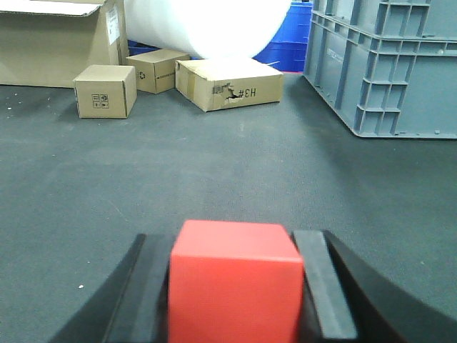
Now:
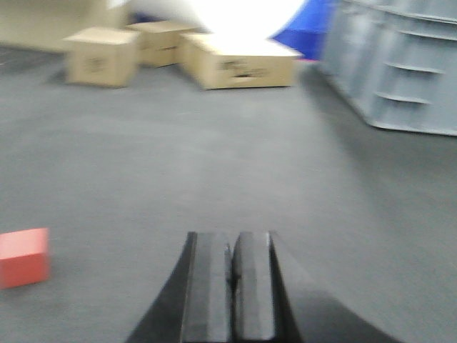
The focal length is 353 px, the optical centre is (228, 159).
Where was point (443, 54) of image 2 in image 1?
[411, 68]
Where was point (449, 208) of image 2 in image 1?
[421, 208]
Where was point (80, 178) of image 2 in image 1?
[100, 208]
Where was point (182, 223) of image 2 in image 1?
hidden
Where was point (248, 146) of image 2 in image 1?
[244, 165]
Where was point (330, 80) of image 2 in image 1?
[317, 91]
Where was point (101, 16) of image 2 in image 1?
[102, 54]
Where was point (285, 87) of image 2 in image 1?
[276, 103]
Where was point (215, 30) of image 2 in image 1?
[207, 56]
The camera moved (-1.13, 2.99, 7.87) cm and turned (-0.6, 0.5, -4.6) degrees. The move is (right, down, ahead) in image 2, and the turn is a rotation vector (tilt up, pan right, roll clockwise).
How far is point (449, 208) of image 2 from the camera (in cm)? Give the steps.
Match in image 1: (421, 208)
Lens distortion: small
Without the rotation = (421, 208) rotated by (0.6, -0.5, 4.6) degrees = (412, 219)
Parallax in x = 412 − 449 = -37 px
Pixels from centre = 412 − 228 = 184 px
Depth = (focal length × move right − pixels from centre × move ahead) ÷ parallax = (353 × (-1.13) − 184 × 7.87) ÷ (-37) = (-398.89 − 1448.08) ÷ (-37) = -1846.97 ÷ (-37) = 49.9 cm
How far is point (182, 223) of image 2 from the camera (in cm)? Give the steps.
Match in image 1: hidden, so can't triangulate
Depth ≈ 41.4 cm
